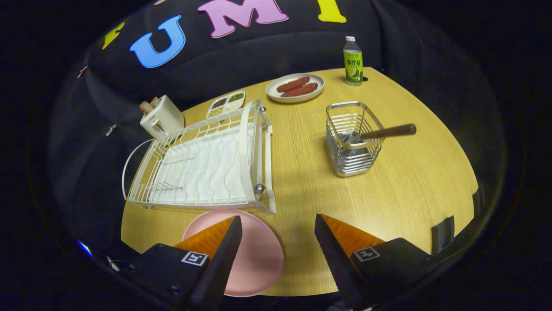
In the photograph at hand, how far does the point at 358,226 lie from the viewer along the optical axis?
0.183 meters

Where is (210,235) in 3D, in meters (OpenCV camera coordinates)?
(-0.052, 0.072, 0.100)

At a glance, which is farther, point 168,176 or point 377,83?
point 377,83

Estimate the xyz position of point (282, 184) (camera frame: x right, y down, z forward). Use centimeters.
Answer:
(1.2, 5.9, 27.2)

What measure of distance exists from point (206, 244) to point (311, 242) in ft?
0.528

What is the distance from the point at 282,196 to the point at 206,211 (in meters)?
0.159

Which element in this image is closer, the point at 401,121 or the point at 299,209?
the point at 299,209

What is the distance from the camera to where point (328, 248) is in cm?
9.3

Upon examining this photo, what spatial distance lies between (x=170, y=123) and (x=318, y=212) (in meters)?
0.555

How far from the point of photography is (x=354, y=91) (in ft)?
1.345

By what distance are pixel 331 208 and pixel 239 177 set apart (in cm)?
18.3

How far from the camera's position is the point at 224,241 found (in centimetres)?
9.3

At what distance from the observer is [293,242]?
0.196 meters

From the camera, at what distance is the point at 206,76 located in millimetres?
587

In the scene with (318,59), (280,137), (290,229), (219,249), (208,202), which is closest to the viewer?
(219,249)

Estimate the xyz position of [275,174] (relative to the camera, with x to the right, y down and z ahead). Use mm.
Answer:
(-1, 40, 291)

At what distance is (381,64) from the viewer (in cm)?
62.7

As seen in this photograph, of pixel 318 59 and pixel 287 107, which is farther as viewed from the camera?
pixel 318 59

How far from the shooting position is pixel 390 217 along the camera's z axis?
6.76 inches

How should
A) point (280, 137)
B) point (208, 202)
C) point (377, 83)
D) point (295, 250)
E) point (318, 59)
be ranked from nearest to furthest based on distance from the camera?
point (295, 250) → point (208, 202) → point (280, 137) → point (377, 83) → point (318, 59)

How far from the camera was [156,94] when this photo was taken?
1.909 feet

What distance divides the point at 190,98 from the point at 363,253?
0.869 meters

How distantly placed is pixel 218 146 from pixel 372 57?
0.963 metres
